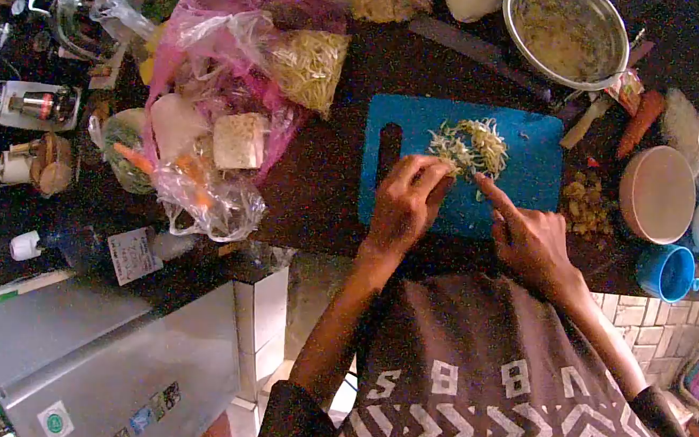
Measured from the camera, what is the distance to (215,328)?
111.4cm

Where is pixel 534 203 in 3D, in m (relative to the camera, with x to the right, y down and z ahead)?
(0.269, -0.024, 0.426)

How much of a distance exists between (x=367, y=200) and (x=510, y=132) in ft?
0.77

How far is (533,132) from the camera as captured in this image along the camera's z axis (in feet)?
1.36

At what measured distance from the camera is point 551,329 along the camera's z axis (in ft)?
0.90

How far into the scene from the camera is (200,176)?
18.44 inches

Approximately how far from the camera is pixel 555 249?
0.34 metres

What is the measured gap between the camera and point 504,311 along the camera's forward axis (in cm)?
30.1

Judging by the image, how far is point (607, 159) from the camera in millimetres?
385

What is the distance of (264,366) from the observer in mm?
1331

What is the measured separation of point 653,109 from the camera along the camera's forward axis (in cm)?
34.4

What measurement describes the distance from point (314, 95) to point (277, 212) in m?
0.18

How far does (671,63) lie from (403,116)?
532 mm

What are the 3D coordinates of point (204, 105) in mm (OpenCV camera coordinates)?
(-231, -176, 458)

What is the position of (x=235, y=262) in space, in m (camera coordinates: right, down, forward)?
(-0.430, 0.162, 1.177)

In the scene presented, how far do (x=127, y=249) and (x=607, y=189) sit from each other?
127.5 centimetres

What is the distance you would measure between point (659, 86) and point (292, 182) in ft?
2.15

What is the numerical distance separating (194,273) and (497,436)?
43.92 inches
